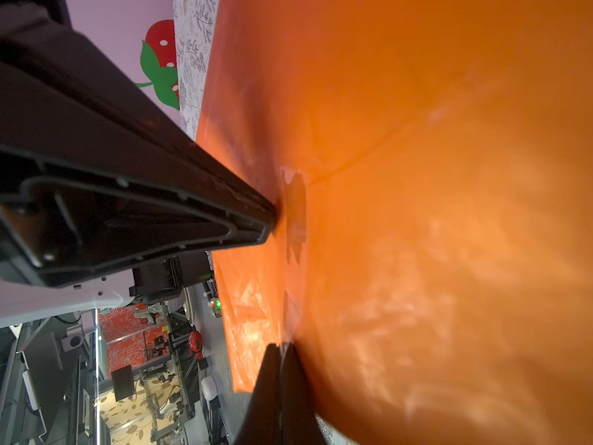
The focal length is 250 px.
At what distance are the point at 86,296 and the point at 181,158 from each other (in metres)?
0.354

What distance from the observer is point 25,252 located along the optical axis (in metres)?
0.067

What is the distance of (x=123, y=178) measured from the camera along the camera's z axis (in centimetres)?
5.4

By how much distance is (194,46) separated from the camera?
0.370 meters

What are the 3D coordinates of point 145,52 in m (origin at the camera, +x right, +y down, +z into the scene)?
(-0.313, -0.328, 0.490)

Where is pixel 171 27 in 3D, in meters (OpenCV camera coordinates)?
(-0.259, -0.374, 0.491)

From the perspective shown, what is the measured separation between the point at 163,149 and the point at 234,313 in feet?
0.322

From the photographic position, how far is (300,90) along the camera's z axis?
6.5cm

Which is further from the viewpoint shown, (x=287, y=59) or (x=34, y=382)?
(x=34, y=382)

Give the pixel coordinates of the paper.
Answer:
(468, 193)

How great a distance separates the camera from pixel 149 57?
498mm

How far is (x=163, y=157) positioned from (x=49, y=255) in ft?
0.159

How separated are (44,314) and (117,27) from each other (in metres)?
0.481

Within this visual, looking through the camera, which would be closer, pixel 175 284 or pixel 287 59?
pixel 287 59

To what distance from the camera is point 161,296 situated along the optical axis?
38.3 cm

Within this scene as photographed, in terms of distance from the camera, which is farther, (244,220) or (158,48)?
(158,48)

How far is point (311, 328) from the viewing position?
8.3 centimetres

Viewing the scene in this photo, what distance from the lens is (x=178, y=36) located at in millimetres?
432
